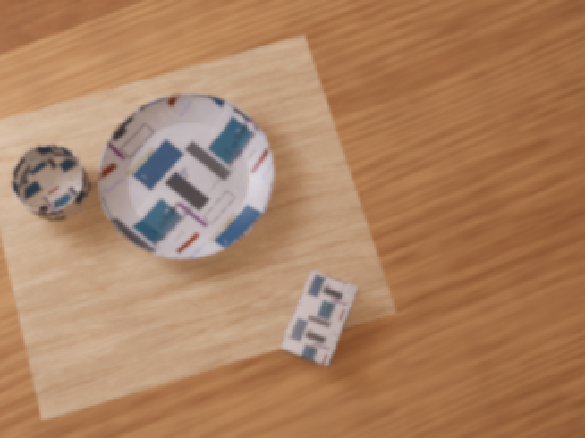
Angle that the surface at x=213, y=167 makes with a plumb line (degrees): 90
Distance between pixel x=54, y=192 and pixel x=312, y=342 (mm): 357
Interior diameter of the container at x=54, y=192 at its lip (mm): 81
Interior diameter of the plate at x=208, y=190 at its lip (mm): 203
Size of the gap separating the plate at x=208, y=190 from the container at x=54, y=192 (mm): 13
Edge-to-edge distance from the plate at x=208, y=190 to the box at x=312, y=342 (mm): 84
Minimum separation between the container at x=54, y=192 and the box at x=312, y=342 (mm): 279
